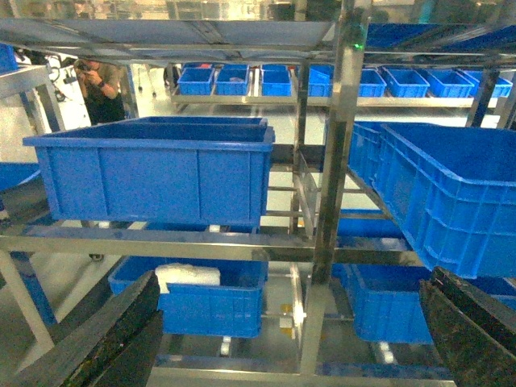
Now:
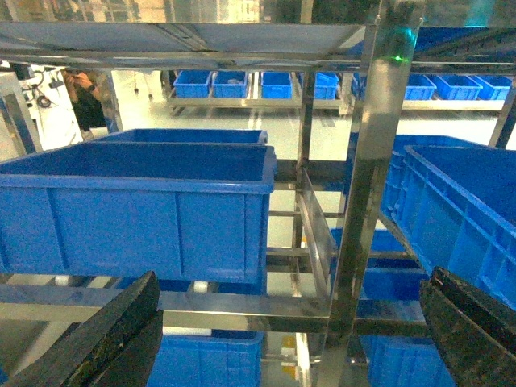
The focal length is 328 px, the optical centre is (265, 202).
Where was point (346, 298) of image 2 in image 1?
[328, 232]
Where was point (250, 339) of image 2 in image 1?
[252, 287]
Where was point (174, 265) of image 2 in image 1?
[194, 210]
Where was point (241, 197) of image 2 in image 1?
[247, 154]
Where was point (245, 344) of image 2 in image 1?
[248, 291]
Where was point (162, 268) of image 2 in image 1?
[185, 214]
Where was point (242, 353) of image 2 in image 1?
[246, 299]
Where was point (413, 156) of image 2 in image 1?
[386, 131]
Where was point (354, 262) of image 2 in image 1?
[332, 199]
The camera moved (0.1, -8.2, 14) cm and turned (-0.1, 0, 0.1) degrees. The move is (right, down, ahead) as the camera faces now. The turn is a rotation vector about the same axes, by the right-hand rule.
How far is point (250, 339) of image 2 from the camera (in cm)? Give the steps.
Same point in image 1: (252, 287)
Lens distortion: small
Corrected for the turn = (252, 287) rotated by (0.1, 0, -0.1) degrees = (252, 286)
Shift in y = 286 - 339 = -53 px
Pixels from centre = 286 - 202 = 84 px
Depth = (focal length · move down - pixels from centre · move ahead) / shift = (328 · (-8.2) - 84 · 14) / (-53) = (-2689.6 - 1176) / (-53) = -3865.6 / (-53) = 72.9 cm
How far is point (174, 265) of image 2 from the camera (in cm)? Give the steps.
Same point in image 1: (194, 210)
Lens distortion: small
Corrected for the turn = (194, 210) rotated by (0.1, 0, -0.1) degrees = (194, 210)
Shift in y = 210 - 265 = -55 px
Pixels from centre = 210 - 202 = 8 px
Depth = (focal length · move down - pixels from centre · move ahead) / shift = (328 · (-8.2) - 8 · 14) / (-55) = (-2689.6 - 112) / (-55) = -2801.6 / (-55) = 50.9 cm
